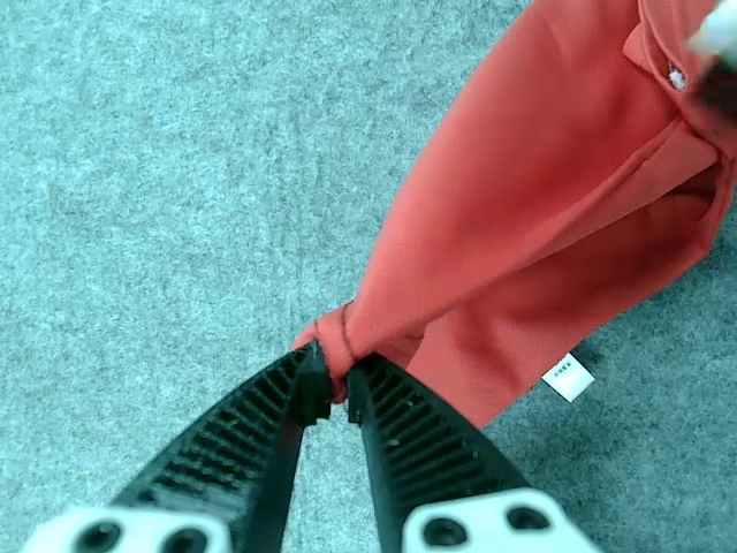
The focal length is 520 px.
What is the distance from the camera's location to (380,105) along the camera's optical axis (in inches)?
10.21

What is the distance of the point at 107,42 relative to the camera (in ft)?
0.985

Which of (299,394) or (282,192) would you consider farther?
(282,192)

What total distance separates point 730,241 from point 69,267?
0.329 meters

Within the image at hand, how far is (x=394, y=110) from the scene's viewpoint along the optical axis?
25.7 centimetres

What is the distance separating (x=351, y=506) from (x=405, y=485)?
18.4 centimetres

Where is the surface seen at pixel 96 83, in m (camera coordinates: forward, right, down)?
(0.300, -0.147, -0.107)

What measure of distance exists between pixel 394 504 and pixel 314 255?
0.619 ft

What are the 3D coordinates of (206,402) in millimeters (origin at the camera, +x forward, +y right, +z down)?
(277, -77, 70)

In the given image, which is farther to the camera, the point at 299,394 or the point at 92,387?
the point at 92,387

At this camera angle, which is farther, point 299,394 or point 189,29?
point 189,29

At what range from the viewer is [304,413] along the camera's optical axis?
0.119 metres

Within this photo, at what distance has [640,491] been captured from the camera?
22.1cm

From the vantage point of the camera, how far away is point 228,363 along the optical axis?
0.276m

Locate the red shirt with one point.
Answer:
[530, 220]

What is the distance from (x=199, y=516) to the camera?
0.250ft

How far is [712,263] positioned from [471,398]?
12.2cm

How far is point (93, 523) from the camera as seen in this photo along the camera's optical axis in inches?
2.94
